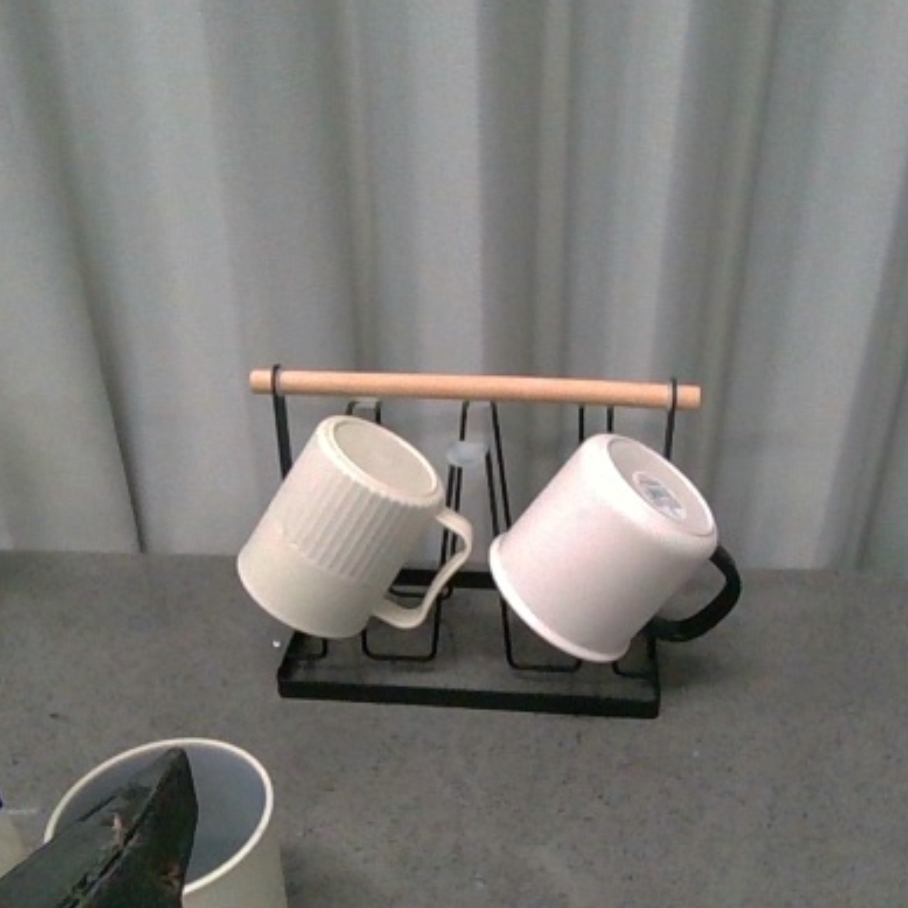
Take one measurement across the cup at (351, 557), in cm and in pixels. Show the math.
True span ≈ 11.5 cm
Opposite edges: (306, 630), (418, 450)
Span in the image = √((418 − 306)² + (630 − 450)²) = 212 px
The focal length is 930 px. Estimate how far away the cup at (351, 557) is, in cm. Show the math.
Distance = focal length × true span / span in the image = 930 × 11.5 / 212 = 50.4 cm
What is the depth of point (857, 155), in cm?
55.5
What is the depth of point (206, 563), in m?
0.69
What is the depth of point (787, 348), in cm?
63.3
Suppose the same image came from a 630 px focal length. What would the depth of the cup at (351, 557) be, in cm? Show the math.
Distance = focal length × true span / span in the image = 630 × 11.5 / 212 = 34.2 cm
